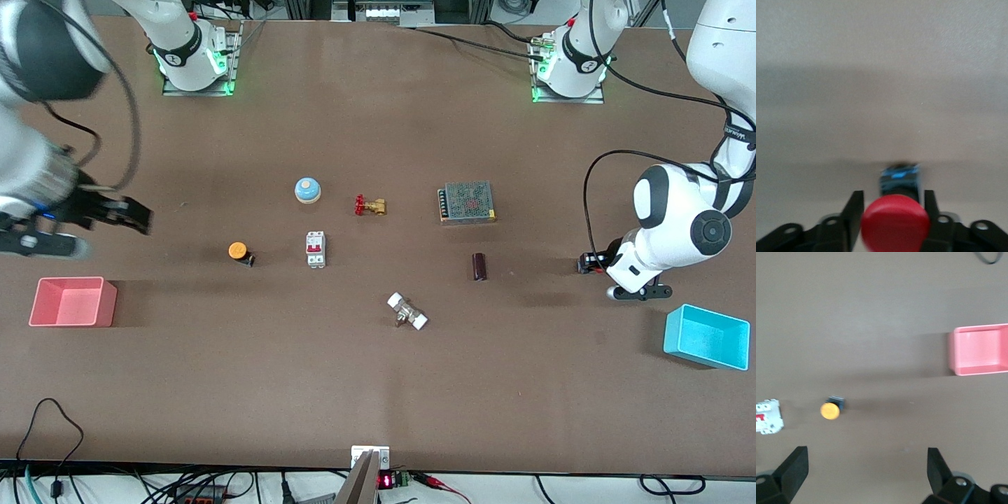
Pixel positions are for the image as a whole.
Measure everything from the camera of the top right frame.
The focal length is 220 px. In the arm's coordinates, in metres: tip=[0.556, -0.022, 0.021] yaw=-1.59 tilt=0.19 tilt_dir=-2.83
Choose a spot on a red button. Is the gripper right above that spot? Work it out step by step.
Red button: at (895, 223)
Spot straight below the gripper: (894, 202)
Error right in the picture ≈ 0.001 m
Error up in the picture ≈ 0.013 m (measured parallel to the ground, though from here the point appears below the landing spot)
Picture right, in the arm's axes = (cos(yaw), sin(yaw)) = (cos(-1.59), sin(-1.59)) = (-0.019, -1.000)
Picture up, in the arm's axes = (-sin(yaw), cos(yaw)) = (1.000, -0.019)
Move = error right × picture right + error up × picture up = 0.001 × (-0.019, -1.000) + 0.013 × (1.000, -0.019) = (0.013, -0.001) m
Target = tip + move = (0.556, -0.022) + (0.013, -0.001) = (0.569, -0.023) m
Length of the move = √(0.013² + (-0.001)²) = 0.013 m
Lined up (within 0.02 m)? 0.013 < 0.02, so yes
